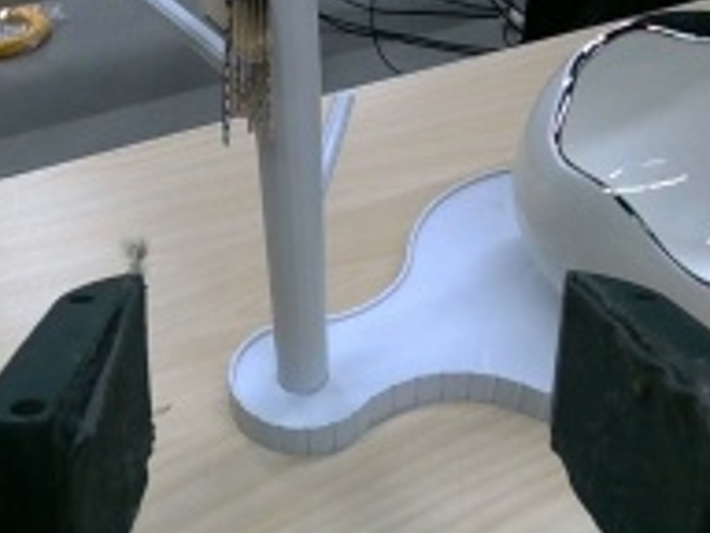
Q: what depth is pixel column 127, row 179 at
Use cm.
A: About 43.4 cm.
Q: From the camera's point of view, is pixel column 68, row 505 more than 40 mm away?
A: Yep.
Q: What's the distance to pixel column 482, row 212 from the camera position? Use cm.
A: About 39.1 cm.
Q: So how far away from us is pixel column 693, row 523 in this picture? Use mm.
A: About 75 mm.
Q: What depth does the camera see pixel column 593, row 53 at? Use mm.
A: About 314 mm.
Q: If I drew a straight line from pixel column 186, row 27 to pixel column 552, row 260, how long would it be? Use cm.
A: About 15.7 cm.
